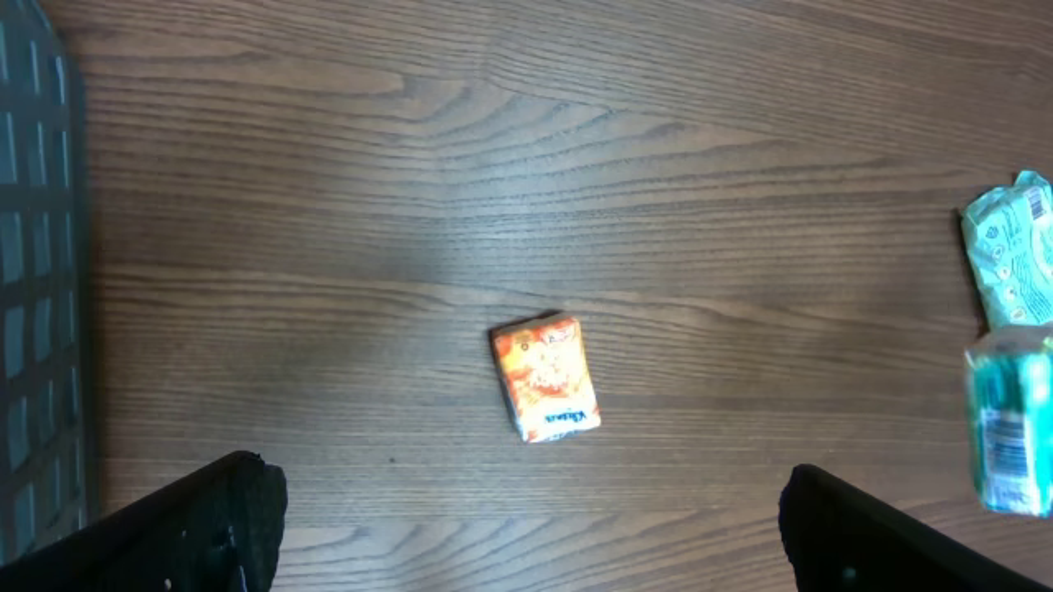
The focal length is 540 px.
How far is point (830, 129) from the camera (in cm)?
38.8
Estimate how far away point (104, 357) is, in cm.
29.4
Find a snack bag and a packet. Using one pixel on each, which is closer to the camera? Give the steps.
Snack bag: at (538, 346), depth ≈ 32.5 cm
Packet: at (1011, 356), depth ≈ 24.1 cm
Compare the depths: 24.1 < 32.5
Closer: packet
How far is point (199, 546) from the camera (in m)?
0.08
